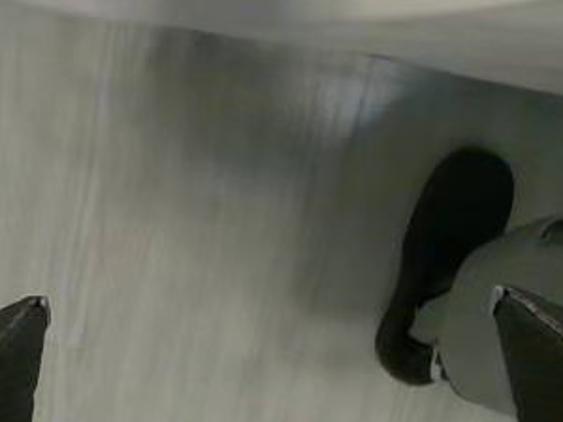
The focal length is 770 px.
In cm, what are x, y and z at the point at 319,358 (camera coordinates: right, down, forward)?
(3.1, 12.4, 65.5)

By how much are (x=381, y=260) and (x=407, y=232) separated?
3.5 cm

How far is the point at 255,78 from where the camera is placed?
618 millimetres

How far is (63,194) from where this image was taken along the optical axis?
24.72 inches

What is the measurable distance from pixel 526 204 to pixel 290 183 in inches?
7.29

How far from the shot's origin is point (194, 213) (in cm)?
63.2

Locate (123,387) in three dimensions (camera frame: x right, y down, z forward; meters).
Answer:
(-0.138, 0.153, 0.662)

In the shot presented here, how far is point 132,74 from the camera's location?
615mm

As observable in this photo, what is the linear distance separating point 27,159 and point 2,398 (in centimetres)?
56.8

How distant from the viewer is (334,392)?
0.657 m

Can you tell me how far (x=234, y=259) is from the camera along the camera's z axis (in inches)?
25.46

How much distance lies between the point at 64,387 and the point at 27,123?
0.764 feet

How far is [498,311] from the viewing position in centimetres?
12.2

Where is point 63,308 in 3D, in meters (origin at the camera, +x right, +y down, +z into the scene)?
(-0.187, 0.083, 0.642)

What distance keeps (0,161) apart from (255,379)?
11.20 inches

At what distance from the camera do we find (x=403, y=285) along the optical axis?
0.617m

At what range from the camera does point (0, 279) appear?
0.636 meters

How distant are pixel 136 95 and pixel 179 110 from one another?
0.038 m
